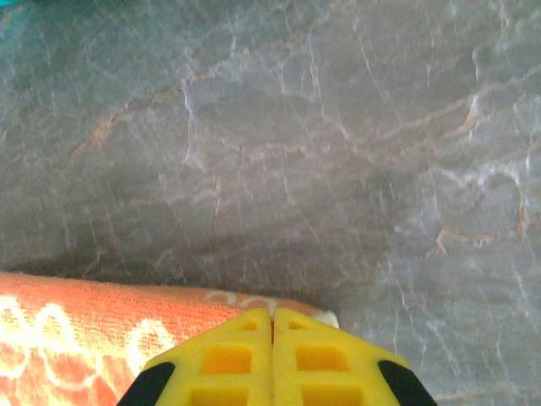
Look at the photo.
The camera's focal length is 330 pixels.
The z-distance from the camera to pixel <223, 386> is 2.3 inches.
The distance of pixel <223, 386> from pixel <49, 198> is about 8.1 inches.
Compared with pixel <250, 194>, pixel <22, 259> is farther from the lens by 2.0 inches.
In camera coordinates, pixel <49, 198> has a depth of 8.2 inches.
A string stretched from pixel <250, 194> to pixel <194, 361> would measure 4.3 inches.
